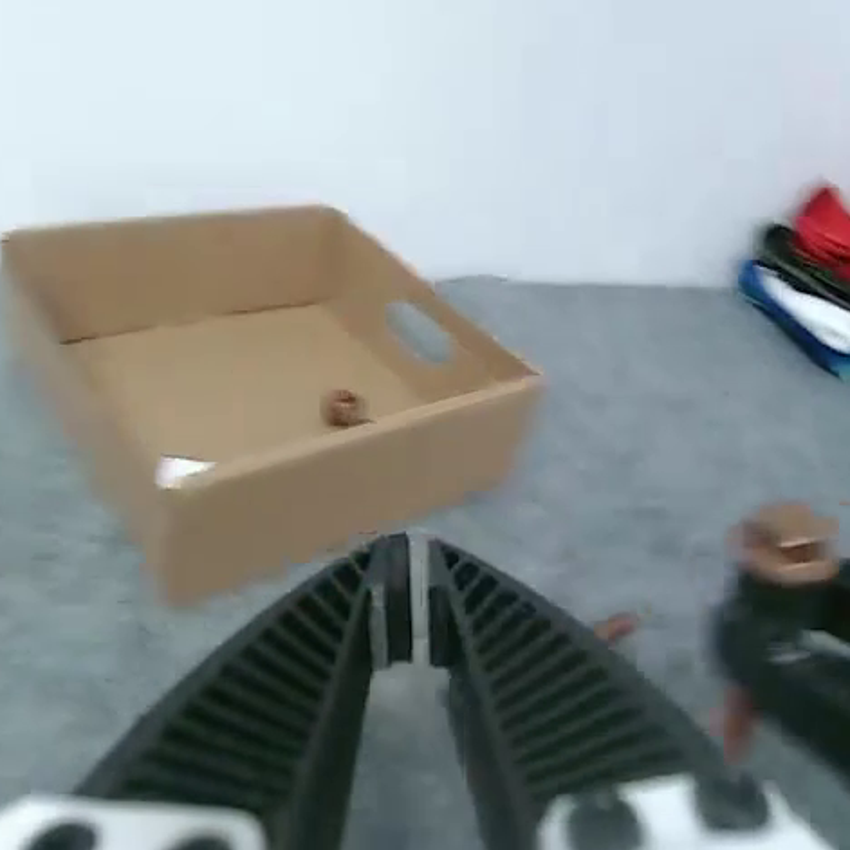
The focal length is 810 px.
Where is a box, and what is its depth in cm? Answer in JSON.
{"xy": [184, 341], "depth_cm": 44.7}
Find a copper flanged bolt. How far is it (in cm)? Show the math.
Pixel: (782, 544)
Edges: (783, 504), (787, 585)
Apparent size = √((787 - 783)² + (585 - 504)²) = 81 px
Physical size ≈ 1.8 cm
Distance = focal length · physical size / apparent size = 810 · 1.8 / 81 = 18.0 cm
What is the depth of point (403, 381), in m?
0.47
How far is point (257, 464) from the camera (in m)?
0.29
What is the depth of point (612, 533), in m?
0.42
